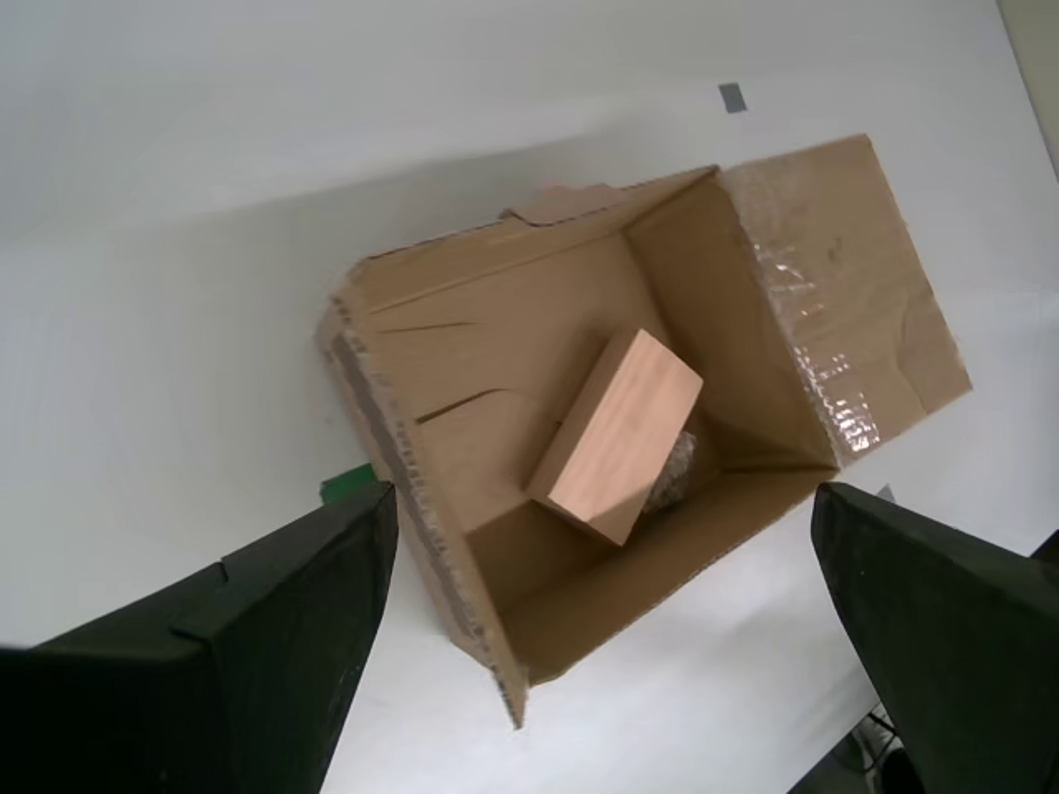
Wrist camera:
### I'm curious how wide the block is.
6.6 centimetres

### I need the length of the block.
12.5 centimetres

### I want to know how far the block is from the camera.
38.7 centimetres

